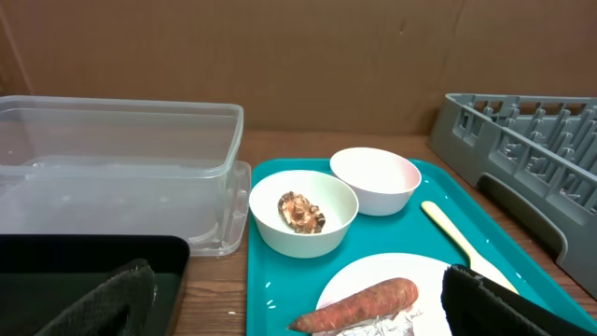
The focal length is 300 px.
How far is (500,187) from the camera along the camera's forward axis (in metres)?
0.425

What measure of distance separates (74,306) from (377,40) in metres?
0.574

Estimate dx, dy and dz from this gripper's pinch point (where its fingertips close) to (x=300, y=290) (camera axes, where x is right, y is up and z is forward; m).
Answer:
(0.002, -0.082, 0.192)

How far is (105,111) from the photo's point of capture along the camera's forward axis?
404 millimetres

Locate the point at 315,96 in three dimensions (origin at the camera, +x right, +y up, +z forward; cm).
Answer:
(3.2, 14.0, 58.9)

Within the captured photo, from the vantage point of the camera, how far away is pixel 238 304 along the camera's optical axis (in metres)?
0.272

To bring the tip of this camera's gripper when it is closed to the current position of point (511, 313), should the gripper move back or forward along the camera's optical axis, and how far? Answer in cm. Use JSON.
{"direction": "back", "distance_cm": 2.9}

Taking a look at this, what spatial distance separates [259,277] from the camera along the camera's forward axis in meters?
0.295

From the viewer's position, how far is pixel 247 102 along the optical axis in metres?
0.586

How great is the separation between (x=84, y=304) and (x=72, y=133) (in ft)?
1.466

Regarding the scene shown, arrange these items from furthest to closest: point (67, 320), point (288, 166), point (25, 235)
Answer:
point (288, 166), point (25, 235), point (67, 320)

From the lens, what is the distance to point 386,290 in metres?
0.255

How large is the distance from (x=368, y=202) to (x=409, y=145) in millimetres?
282

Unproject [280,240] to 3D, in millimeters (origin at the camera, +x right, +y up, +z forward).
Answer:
(-19, -70, 297)

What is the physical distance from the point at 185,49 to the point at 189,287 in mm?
412

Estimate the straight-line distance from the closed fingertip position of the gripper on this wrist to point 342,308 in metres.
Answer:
0.161

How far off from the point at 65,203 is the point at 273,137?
36.5 cm

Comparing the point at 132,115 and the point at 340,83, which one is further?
the point at 340,83

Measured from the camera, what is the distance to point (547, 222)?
35.4 cm

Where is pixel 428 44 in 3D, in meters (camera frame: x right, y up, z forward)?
(0.236, 0.227, 0.551)

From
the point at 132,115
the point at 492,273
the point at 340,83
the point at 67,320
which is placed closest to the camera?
the point at 67,320

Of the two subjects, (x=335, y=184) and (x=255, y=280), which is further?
(x=335, y=184)

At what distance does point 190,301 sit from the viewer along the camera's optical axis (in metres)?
0.272

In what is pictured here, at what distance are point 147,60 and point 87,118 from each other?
177 millimetres

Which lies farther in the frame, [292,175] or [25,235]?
[292,175]

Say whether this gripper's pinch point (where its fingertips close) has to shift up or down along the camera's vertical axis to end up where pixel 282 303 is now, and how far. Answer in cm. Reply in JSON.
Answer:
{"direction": "down", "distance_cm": 8.8}

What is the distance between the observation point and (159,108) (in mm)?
408
